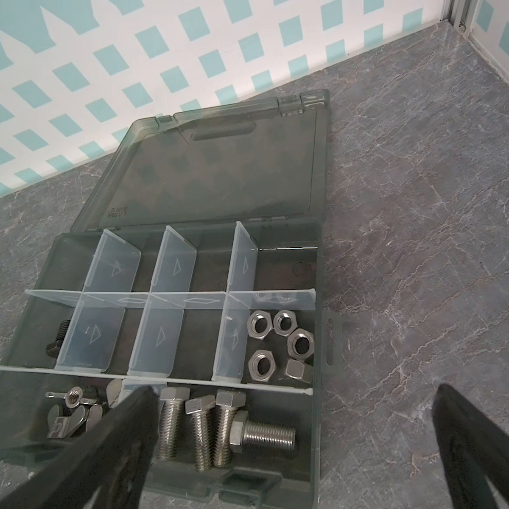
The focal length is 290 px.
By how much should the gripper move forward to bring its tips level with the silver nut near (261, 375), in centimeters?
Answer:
About 10.8 cm, forward only.
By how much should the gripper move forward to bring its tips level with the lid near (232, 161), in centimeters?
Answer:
About 31.4 cm, forward only.
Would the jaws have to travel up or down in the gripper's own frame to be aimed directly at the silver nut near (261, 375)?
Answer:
Move down.
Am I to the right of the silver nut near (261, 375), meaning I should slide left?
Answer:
Yes
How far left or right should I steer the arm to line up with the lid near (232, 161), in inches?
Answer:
Best guess: 3.0 in to the left.
